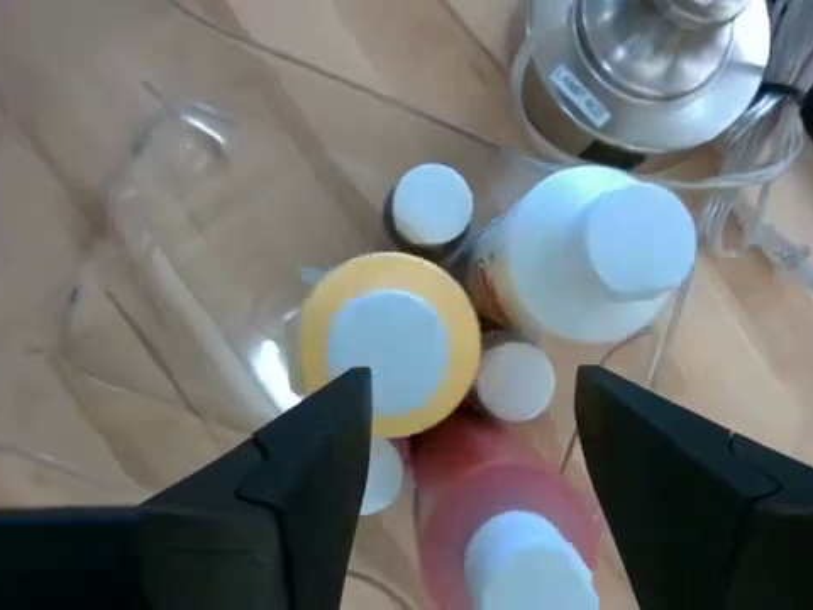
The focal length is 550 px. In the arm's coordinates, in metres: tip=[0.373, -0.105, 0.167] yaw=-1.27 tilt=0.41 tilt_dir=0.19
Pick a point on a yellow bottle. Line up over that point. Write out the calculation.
Yellow bottle: at (387, 339)
Spot straight below the gripper: (464, 375)
Gap right in the picture ≈ -0.021 m
Gap up in the picture ≈ 0.011 m
Picture right, in the arm's axes = (cos(yaw), sin(yaw)) = (cos(-1.27), sin(-1.27)) = (0.296, -0.955)
Picture up, in the arm's axes = (-sin(yaw), cos(yaw)) = (0.955, 0.296)
Move = gap right × picture right + gap up × picture up = -0.021 × (0.296, -0.955) + 0.011 × (0.955, 0.296) = (0.004, 0.023) m
Target = tip + move = (0.373, -0.105) + (0.004, 0.023) = (0.377, -0.082) m
Distance to move = √(0.004² + 0.023²) = 0.023 m
Lined up before the move (within 0.02 m)? 0.023 ≥ 0.02, so no
